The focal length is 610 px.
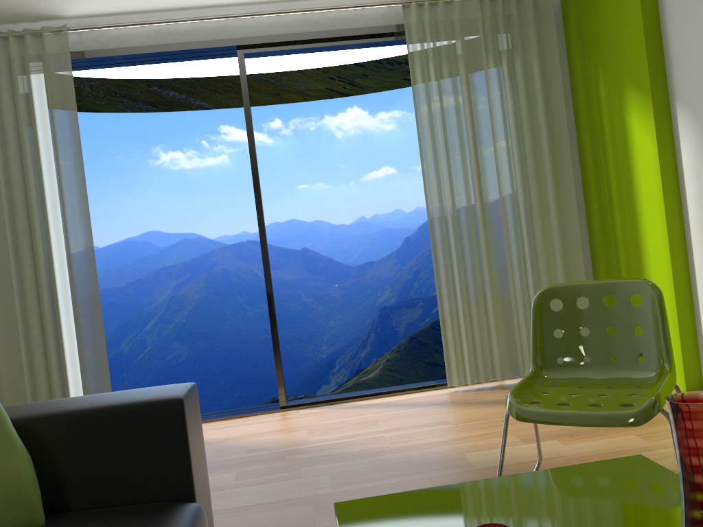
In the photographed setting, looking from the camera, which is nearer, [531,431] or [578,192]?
[531,431]

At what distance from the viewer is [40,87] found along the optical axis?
3781 millimetres

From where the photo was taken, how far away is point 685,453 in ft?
2.14

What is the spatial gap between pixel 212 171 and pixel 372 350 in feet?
13.1

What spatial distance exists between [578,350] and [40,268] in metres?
3.15

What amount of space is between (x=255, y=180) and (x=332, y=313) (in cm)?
638

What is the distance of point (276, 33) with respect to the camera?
404 centimetres

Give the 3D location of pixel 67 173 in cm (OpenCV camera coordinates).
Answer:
(-176, -56, 377)

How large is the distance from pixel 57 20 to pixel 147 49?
0.54 meters

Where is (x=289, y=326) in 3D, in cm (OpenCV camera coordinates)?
(-104, 105, 1020)

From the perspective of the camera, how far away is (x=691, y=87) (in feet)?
10.4

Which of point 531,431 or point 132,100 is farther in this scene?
point 132,100

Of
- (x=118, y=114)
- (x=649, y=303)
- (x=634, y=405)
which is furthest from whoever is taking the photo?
(x=118, y=114)

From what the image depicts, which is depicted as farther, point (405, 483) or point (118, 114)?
point (118, 114)

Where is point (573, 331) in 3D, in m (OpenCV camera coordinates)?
(0.82, 0.25, 2.24)

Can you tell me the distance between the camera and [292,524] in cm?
223

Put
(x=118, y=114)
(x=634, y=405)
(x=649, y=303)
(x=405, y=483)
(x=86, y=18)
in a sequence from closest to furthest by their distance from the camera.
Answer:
(x=634, y=405) < (x=649, y=303) < (x=405, y=483) < (x=86, y=18) < (x=118, y=114)

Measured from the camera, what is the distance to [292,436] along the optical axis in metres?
3.41

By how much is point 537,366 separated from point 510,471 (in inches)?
21.3

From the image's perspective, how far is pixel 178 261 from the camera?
32.3 feet

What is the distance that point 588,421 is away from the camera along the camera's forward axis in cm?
179

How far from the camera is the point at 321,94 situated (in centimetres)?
1026

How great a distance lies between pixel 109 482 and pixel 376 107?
30.2 feet
